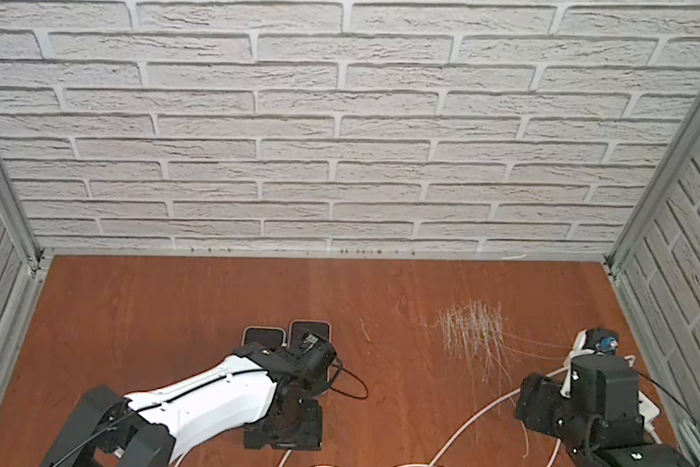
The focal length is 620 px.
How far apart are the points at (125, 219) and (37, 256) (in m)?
0.20
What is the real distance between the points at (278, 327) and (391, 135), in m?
0.39
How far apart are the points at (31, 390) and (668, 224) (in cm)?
115.9
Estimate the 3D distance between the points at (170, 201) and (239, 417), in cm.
64.4
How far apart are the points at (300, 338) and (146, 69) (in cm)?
51.4
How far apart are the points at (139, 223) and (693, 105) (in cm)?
99.1
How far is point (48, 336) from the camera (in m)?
1.11
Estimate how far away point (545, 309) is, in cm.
116.1
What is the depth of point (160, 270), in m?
1.22
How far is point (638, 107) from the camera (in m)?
1.02
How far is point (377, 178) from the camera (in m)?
1.13
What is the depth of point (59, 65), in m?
0.96
